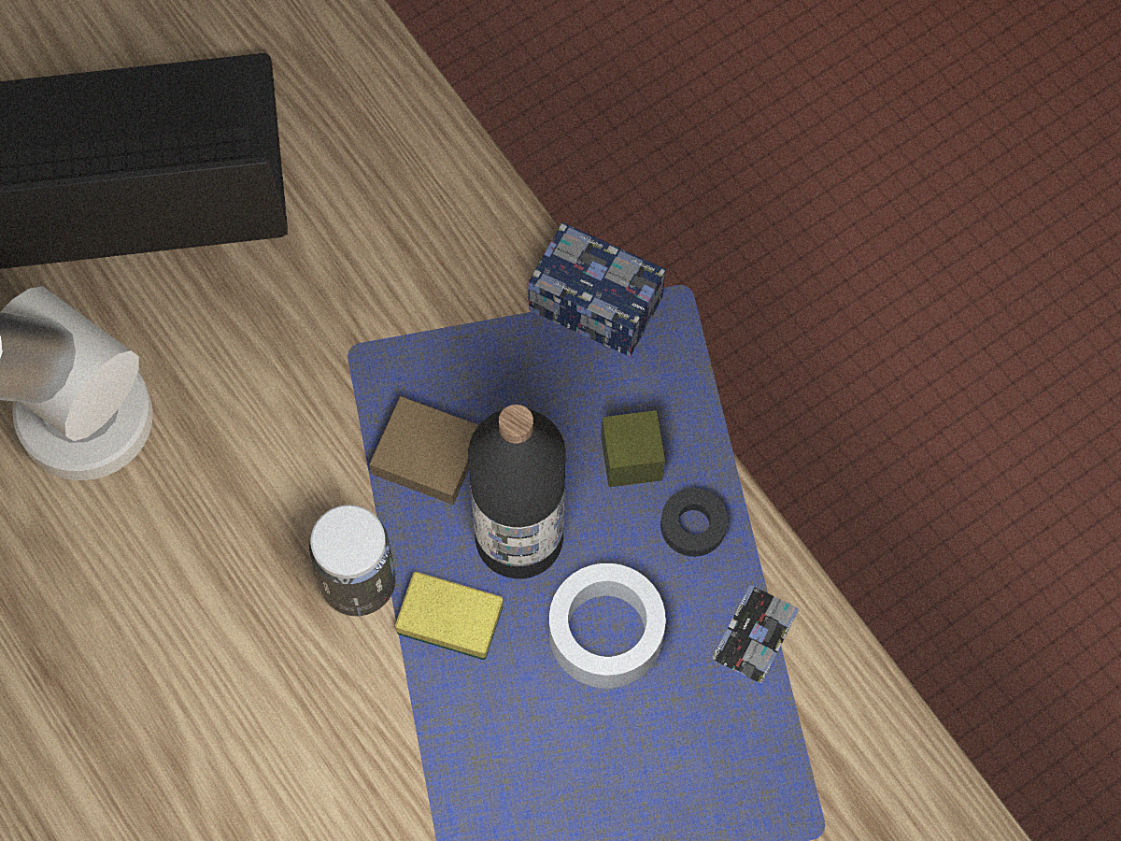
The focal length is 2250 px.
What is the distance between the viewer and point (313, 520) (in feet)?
7.359

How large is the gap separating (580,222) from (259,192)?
2.950 ft

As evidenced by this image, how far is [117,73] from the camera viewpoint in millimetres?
2418

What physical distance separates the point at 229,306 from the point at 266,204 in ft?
0.425

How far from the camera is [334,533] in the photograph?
6.895 ft

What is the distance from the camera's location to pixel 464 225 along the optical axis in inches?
93.19

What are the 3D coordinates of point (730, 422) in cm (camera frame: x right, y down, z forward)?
(22.5, 0.3, 295.7)

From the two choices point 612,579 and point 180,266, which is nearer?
point 612,579

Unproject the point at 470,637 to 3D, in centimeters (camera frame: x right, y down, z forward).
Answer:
(-8.7, 21.0, 217.1)

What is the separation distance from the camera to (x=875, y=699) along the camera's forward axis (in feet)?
7.150

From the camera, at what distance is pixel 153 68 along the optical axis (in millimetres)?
2421

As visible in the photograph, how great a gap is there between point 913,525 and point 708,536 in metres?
0.753

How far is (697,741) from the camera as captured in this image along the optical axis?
216.2 cm

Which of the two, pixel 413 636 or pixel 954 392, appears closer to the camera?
pixel 413 636

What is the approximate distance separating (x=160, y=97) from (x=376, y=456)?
485 millimetres

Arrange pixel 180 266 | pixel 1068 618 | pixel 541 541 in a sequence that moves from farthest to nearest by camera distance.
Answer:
pixel 1068 618
pixel 180 266
pixel 541 541

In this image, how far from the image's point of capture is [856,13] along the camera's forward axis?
10.472 feet
